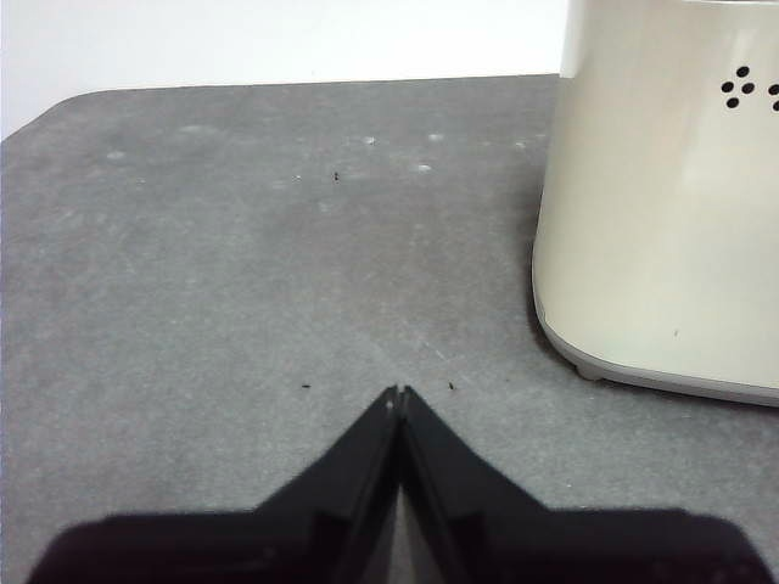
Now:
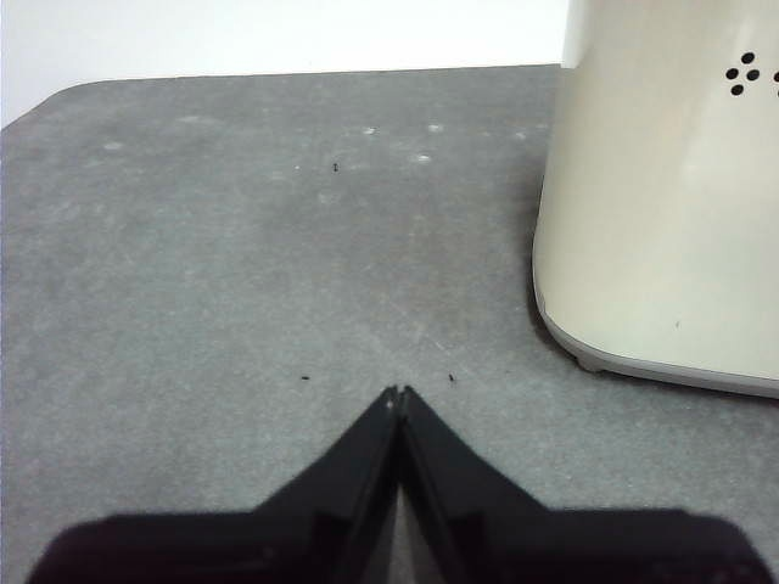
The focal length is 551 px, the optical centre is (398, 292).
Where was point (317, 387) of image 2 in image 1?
[317, 396]
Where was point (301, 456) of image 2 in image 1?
[301, 465]
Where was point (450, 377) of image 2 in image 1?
[451, 386]
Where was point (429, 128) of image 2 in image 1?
[429, 137]
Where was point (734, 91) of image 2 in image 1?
[730, 104]
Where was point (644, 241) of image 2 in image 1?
[642, 251]
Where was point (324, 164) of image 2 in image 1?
[325, 174]
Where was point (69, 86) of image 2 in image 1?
[73, 96]
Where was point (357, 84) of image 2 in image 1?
[358, 94]
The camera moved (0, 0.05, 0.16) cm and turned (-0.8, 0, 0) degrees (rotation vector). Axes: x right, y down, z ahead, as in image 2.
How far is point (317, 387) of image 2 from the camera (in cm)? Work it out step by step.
Same point in image 1: (317, 396)
Lens distortion: small
With the camera's turn undone = (317, 396) rotated by (0.8, 0, 0) degrees = (317, 388)
Shift in y = 388 − 387 = 1 px, too small to triangulate
Estimated depth ≈ 26.8 cm
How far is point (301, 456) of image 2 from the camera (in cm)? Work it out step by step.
Same point in image 1: (301, 465)
Lens distortion: small
With the camera's turn undone = (301, 465) rotated by (0.8, 0, 0) degrees = (301, 457)
Shift in y = 457 − 456 = 1 px, too small to triangulate
Estimated depth ≈ 23.8 cm
